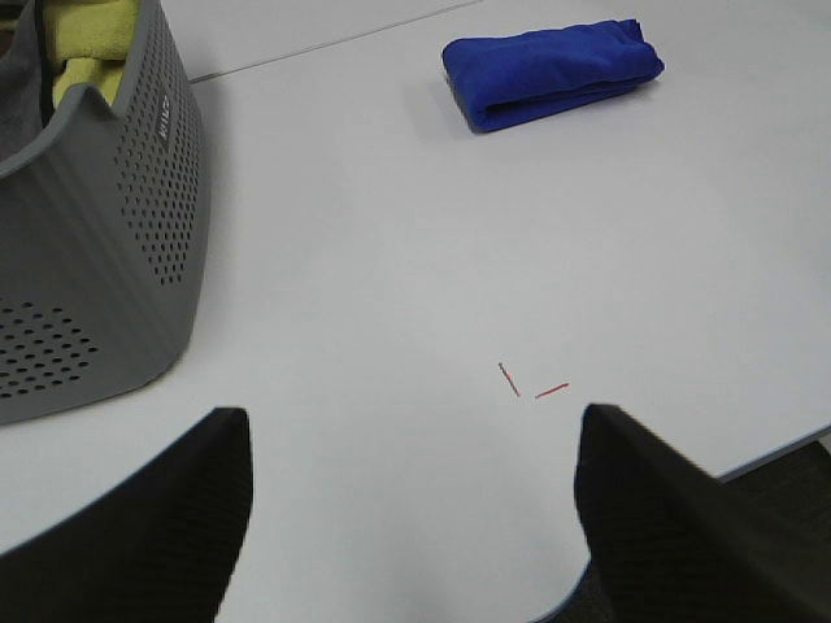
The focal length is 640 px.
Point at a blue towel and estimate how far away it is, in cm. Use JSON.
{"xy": [552, 72], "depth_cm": 55.8}
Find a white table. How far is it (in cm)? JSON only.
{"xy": [391, 260], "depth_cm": 49.2}
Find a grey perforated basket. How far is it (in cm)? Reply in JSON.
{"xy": [98, 248], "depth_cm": 34.0}
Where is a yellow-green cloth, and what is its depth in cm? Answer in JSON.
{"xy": [90, 39], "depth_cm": 46.2}
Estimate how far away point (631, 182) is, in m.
0.523
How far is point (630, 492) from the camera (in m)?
0.097
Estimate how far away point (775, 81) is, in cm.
59.0
